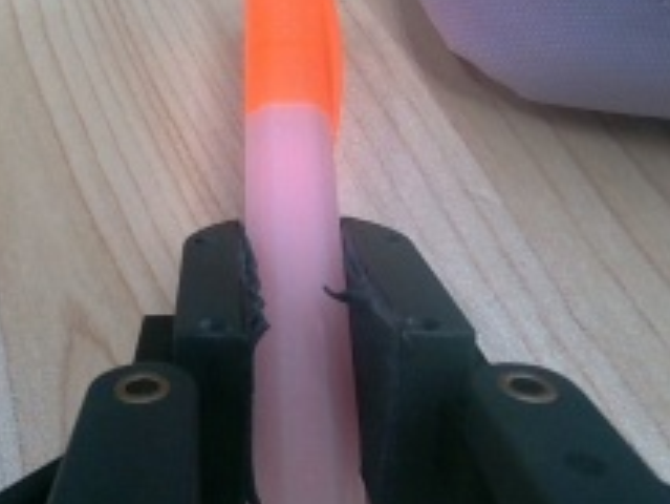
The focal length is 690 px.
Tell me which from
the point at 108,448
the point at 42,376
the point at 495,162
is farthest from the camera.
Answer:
the point at 495,162

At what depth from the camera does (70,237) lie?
118 mm

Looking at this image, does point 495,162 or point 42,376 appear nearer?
point 42,376

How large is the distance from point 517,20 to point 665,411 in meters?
0.07

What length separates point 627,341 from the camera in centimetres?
11.5

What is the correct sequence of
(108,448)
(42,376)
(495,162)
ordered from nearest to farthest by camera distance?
(108,448) < (42,376) < (495,162)

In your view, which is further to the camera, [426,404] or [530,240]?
[530,240]

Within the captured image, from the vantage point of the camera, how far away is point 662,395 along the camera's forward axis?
0.11m

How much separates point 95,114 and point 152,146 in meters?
0.01

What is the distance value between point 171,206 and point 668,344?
0.08m

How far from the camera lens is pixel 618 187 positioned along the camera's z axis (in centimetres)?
12.7

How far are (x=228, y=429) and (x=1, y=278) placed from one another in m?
0.06

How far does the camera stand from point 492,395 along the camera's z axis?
2.78 inches

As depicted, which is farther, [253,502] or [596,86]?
[596,86]

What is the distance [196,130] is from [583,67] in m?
0.07

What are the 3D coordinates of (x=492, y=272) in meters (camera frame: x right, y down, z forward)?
(0.025, 0.003, 0.119)

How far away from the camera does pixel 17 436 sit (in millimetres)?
103

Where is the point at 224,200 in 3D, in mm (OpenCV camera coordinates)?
(-20, -9, 120)

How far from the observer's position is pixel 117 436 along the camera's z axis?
0.199 ft

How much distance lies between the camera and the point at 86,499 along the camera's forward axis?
0.05 m

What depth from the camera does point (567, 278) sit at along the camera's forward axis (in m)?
0.12

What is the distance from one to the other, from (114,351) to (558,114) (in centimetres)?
9.1

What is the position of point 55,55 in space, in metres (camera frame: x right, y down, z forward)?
(-0.059, -0.042, 0.136)
